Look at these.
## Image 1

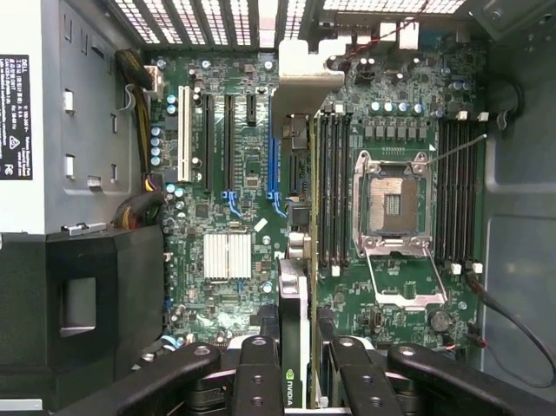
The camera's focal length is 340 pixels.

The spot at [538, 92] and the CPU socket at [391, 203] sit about 0.14 m from each other.
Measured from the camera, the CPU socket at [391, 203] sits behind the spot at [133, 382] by 0.25 m.
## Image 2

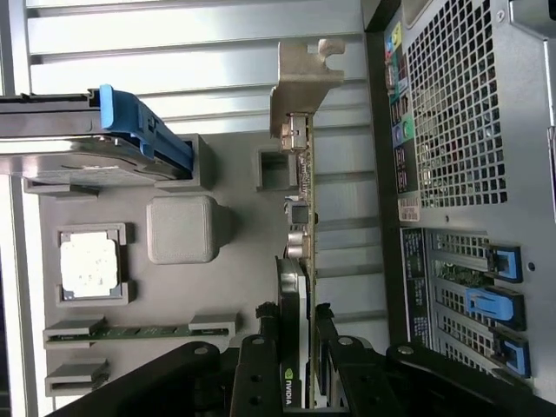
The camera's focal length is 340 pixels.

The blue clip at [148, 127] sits 0.15 m from the camera.
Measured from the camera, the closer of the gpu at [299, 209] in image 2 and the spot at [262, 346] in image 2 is the spot at [262, 346] in image 2.
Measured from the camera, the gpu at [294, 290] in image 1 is 0.14 m away.
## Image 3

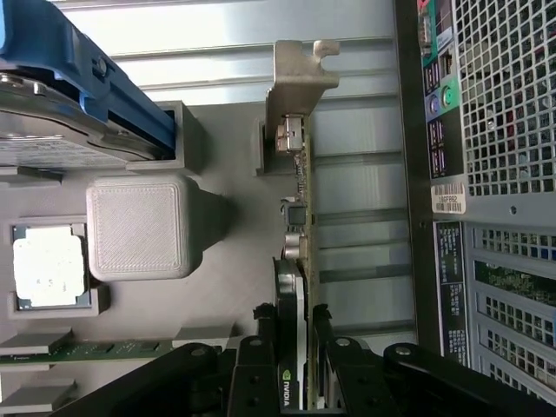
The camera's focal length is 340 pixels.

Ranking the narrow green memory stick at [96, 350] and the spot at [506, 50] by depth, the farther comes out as the narrow green memory stick at [96, 350].
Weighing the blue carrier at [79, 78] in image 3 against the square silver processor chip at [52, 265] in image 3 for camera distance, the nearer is the blue carrier.
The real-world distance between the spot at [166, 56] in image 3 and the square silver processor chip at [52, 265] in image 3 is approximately 0.16 m.
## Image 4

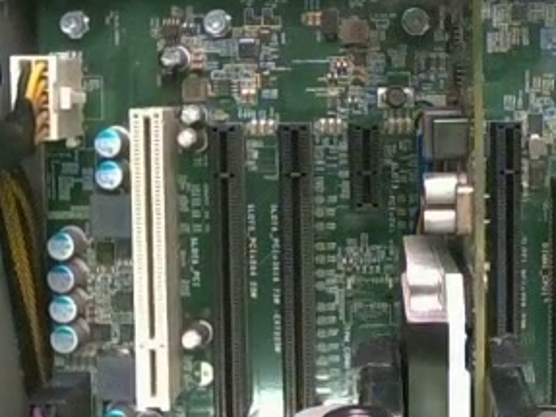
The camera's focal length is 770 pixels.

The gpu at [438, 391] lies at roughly 0.13 m from the camera.
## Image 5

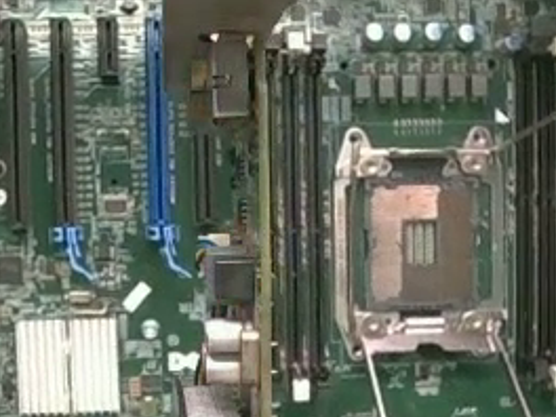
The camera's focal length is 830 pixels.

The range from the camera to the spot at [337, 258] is 0.37 m.
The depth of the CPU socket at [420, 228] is 0.38 m.
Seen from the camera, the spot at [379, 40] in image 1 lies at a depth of 0.30 m.
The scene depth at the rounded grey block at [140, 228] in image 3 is 0.09 m.
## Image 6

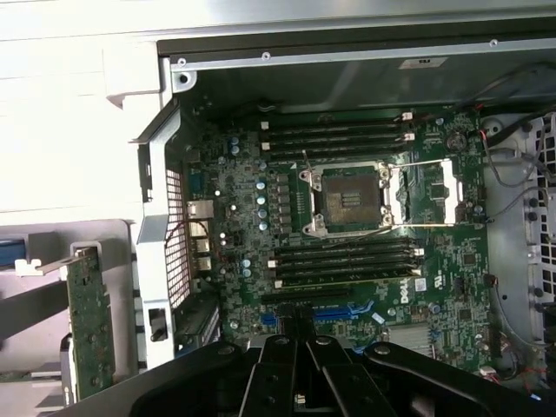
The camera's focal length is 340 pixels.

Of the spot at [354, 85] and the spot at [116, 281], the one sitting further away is the spot at [116, 281].
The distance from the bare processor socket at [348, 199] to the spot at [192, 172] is 0.16 m.
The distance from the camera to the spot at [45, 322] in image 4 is 0.24 m.
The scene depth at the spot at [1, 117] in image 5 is 0.36 m.
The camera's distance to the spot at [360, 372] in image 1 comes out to 0.09 m.
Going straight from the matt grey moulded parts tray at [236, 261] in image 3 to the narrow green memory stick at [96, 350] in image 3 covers 0.10 m.
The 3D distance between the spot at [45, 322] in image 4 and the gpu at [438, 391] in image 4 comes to 0.14 m.
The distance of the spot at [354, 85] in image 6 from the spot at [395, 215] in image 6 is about 0.14 m.
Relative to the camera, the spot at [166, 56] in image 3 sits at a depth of 0.24 m.
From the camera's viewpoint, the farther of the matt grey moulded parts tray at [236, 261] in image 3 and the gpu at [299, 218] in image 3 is the matt grey moulded parts tray.
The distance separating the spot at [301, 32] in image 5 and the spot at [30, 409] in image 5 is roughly 0.20 m.
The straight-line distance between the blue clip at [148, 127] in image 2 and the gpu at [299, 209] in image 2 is 0.08 m.
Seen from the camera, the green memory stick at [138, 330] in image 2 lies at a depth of 0.27 m.
